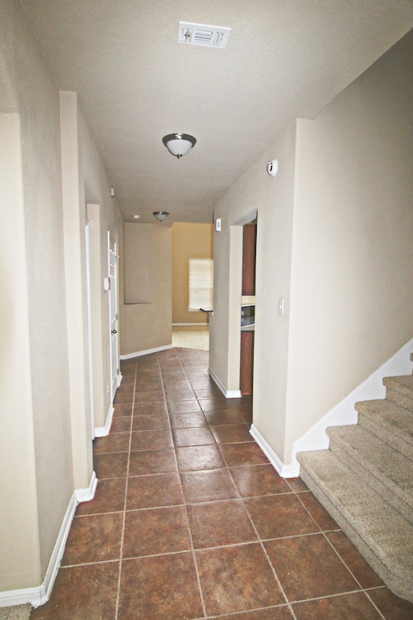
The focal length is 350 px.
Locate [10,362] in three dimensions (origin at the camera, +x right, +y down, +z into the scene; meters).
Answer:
(-0.82, 0.22, 1.46)

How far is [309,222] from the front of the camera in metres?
2.52

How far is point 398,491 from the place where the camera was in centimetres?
197

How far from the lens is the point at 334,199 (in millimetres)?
2555

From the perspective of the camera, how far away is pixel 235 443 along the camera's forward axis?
3241mm

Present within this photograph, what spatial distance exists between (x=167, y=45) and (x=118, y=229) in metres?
3.79

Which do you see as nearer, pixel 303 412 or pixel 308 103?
pixel 308 103

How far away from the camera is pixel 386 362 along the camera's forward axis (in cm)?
281

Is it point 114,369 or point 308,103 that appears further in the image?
point 114,369

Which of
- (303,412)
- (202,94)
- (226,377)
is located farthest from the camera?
(226,377)

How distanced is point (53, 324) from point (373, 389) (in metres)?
2.39

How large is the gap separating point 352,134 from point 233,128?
844mm

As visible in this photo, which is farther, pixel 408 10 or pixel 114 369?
pixel 114 369

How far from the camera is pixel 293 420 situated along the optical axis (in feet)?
8.70

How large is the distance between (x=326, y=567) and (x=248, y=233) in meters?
3.49

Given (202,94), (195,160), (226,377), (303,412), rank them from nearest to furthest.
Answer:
1. (202,94)
2. (303,412)
3. (195,160)
4. (226,377)

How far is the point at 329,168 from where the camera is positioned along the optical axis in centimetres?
252

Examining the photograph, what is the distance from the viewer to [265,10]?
4.82 feet

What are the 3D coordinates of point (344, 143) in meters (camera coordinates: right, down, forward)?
(0.98, -1.18, 2.54)

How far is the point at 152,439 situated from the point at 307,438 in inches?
56.9

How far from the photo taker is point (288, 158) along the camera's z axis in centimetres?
257

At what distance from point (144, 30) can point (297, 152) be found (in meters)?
1.24

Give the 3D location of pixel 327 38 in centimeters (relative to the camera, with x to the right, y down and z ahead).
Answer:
(54, -122, 162)
